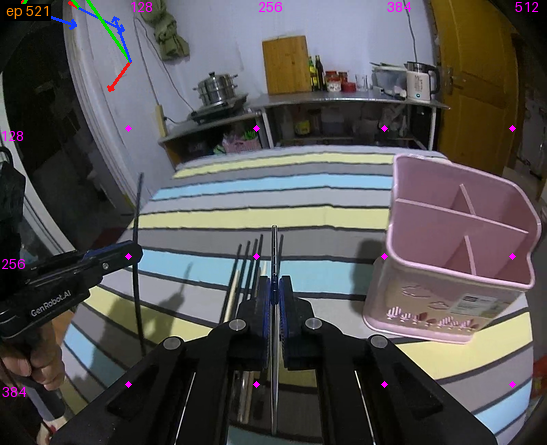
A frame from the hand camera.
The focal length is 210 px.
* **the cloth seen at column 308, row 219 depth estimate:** 31.4 cm
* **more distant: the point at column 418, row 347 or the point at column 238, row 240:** The point at column 238, row 240
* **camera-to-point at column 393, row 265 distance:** 11.9 cm
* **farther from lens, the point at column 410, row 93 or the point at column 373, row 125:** The point at column 373, row 125
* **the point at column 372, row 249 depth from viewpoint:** 25.0 cm
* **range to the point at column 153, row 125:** 110.9 cm
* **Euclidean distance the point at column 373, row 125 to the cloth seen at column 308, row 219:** 130.7 cm
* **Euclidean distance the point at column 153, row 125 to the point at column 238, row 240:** 129.8 cm
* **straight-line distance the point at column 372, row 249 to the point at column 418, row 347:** 13.8 cm
